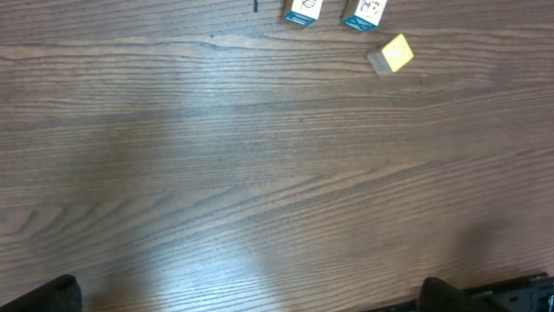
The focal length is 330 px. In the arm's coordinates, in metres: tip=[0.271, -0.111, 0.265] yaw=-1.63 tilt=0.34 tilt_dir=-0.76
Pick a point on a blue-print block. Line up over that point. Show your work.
Blue-print block: at (354, 21)
Where the gripper would land: (188, 162)
Error right in the picture ≈ 0.179 m
Error up in the picture ≈ 0.153 m
Picture right, in the arm's axes = (cos(yaw), sin(yaw)) = (cos(-1.63), sin(-1.63)) = (-0.059, -0.998)
Picture up, in the arm's axes = (-sin(yaw), cos(yaw)) = (0.998, -0.059)
Move = error right × picture right + error up × picture up = 0.179 × (-0.059, -0.998) + 0.153 × (0.998, -0.059) = (0.142, -0.188) m
Target = tip + move = (0.271, -0.111) + (0.142, -0.188) = (0.413, -0.299) m
Length of the move = √(0.142² + (-0.188)²) = 0.236 m
Lined up to begin with (within 0.02 m)? 0.236 ≥ 0.02, so no
